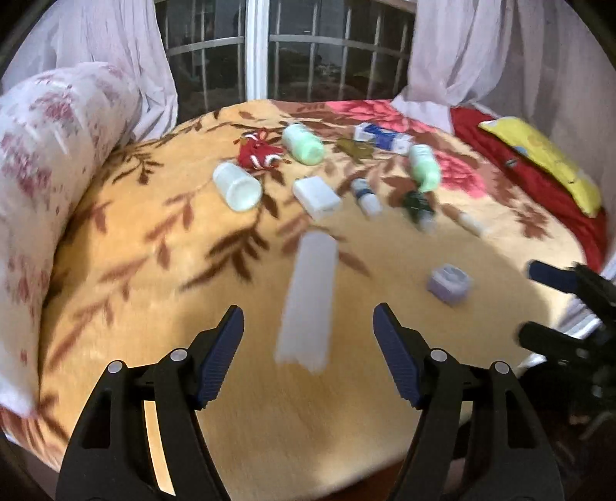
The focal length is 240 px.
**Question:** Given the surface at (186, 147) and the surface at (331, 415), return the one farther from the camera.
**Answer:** surface at (186, 147)

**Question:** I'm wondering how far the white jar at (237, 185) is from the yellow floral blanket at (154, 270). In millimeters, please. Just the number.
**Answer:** 122

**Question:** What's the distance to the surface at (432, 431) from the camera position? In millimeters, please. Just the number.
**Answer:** 41

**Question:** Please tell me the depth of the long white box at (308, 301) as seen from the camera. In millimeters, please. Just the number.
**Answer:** 178

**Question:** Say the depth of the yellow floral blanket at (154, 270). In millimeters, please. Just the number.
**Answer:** 193

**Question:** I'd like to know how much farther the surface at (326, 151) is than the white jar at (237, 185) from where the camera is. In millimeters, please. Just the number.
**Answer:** 157

